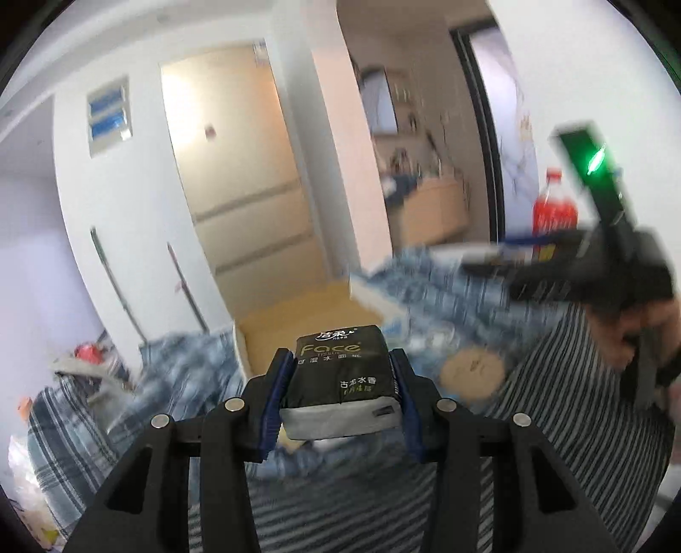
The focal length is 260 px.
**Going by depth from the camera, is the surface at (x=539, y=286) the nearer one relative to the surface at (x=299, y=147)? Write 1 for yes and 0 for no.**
1

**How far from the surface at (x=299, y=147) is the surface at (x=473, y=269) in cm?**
169.6 cm

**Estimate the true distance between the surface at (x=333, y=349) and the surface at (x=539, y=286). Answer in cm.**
12.6 cm

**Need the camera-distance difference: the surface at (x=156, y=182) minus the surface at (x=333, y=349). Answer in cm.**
107.0 cm

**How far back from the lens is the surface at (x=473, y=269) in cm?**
19.0 cm

